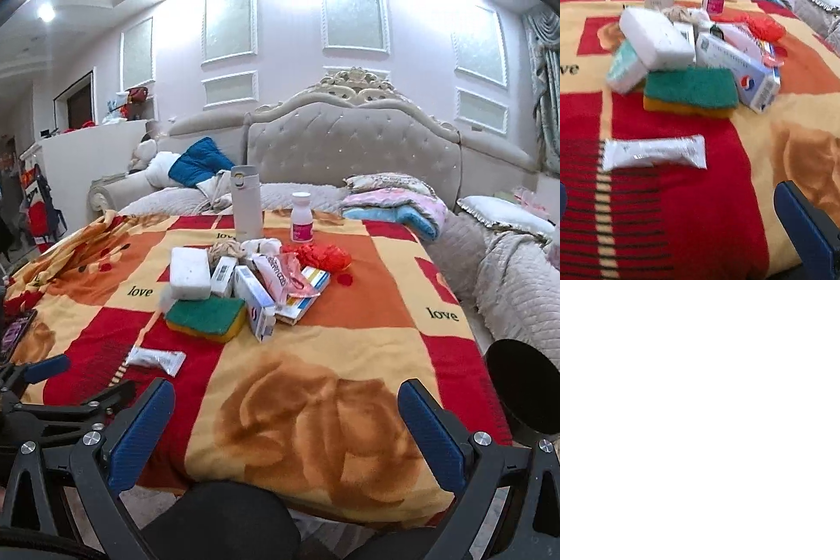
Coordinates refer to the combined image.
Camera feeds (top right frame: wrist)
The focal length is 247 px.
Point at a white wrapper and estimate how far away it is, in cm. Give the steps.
Pixel: (654, 152)
Edge pixels: (602, 154), (705, 151)
Span in the image = √((705 − 602)² + (154 − 151)²) = 103 px
Real span ≈ 9.1 cm
Depth = focal length × real span ÷ span in the image = 247 × 9.1 ÷ 103 = 21.8 cm
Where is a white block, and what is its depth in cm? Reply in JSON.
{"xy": [656, 38], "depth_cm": 24.6}
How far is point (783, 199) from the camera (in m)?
0.099
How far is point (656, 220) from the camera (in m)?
0.175
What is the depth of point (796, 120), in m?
0.275
